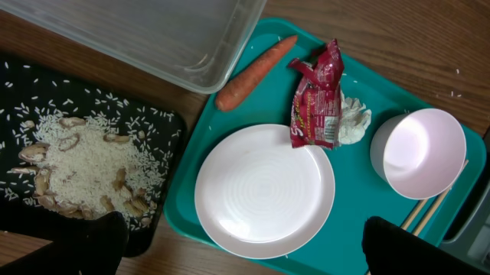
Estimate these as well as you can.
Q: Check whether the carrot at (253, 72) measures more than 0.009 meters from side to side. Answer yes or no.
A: yes
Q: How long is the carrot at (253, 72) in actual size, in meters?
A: My estimate is 0.126 meters.
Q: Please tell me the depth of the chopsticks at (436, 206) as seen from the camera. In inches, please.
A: Approximately 15.1 inches.
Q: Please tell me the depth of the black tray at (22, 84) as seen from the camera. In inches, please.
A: It's roughly 11.2 inches from the lens.
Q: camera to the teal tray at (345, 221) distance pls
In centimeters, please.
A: Estimated at 37.3 centimeters.
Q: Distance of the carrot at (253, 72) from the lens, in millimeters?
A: 294 millimeters.
